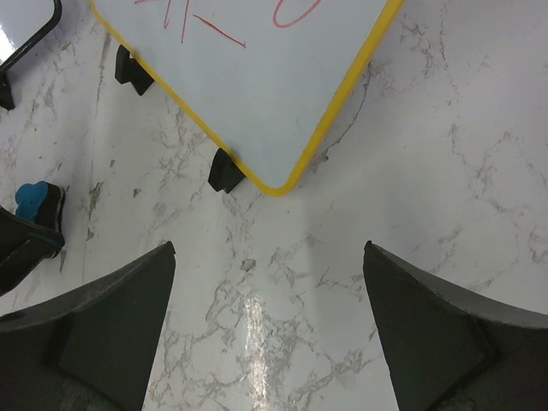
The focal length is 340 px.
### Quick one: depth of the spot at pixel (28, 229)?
26.8 cm or so.

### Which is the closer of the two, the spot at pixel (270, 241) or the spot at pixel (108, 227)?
The spot at pixel (270, 241), I think.

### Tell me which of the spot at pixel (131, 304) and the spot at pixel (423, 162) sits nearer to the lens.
Looks like the spot at pixel (131, 304).

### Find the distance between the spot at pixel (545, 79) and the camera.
21.5 cm.

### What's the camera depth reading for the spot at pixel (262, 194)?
Approximately 26.0 cm.

